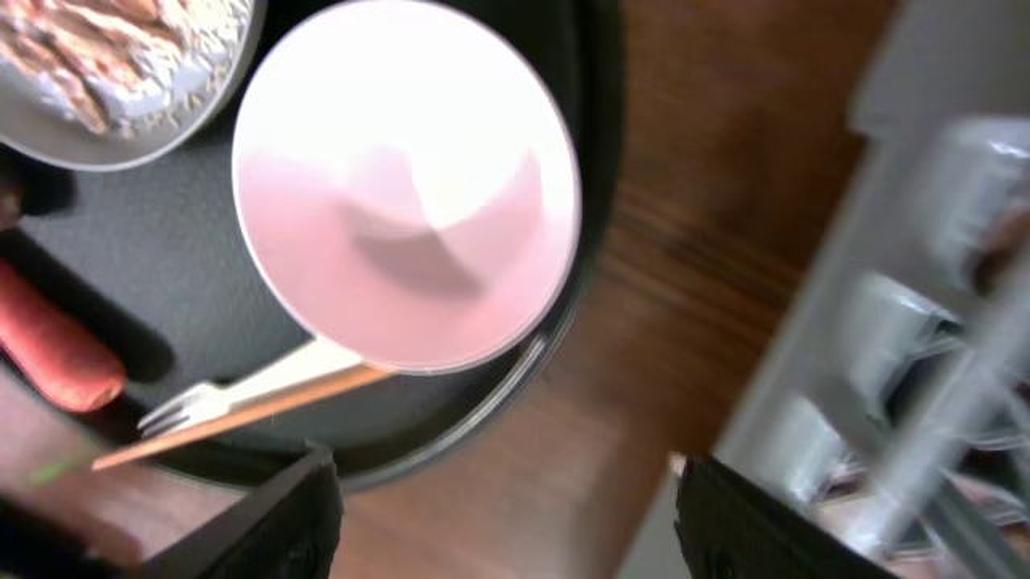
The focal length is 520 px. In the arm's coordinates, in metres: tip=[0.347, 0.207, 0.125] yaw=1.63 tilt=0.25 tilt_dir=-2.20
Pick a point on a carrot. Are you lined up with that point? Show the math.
Carrot: pixel (70, 364)
Spot straight below the gripper: (568, 302)
Gap right in the picture ≈ -0.245 m
Gap up in the picture ≈ -0.047 m
Picture right, in the arm's axes = (cos(yaw), sin(yaw)) = (cos(1.63), sin(1.63)) = (-0.059, 0.998)
Picture up, in the arm's axes = (-sin(yaw), cos(yaw)) = (-0.998, -0.059)
Move = gap right × picture right + gap up × picture up = -0.245 × (-0.059, 0.998) + (-0.047) × (-0.998, -0.059) = (0.061, -0.242) m
Goal = tip + move = (0.347, 0.207) + (0.061, -0.242) = (0.408, -0.035) m
Distance to move = √(0.061² + (-0.242)²) = 0.250 m
Lined up (within 0.02 m)? 0.250 ≥ 0.02, so no
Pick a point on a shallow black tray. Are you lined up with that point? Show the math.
Shallow black tray: pixel (131, 251)
Spot straight below the gripper: (568, 302)
Gap right in the picture ≈ -0.220 m
Gap up in the picture ≈ 0.007 m
Picture right, in the arm's axes = (cos(yaw), sin(yaw)) = (cos(1.63), sin(1.63)) = (-0.059, 0.998)
Picture up, in the arm's axes = (-sin(yaw), cos(yaw)) = (-0.998, -0.059)
Move = gap right × picture right + gap up × picture up = -0.220 × (-0.059, 0.998) + 0.007 × (-0.998, -0.059) = (0.006, -0.220) m
Goal = tip + move = (0.347, 0.207) + (0.006, -0.220) = (0.353, -0.013) m
Distance to move = √(0.006² + (-0.220)²) = 0.220 m
Lined up (within 0.02 m)? 0.220 ≥ 0.02, so no
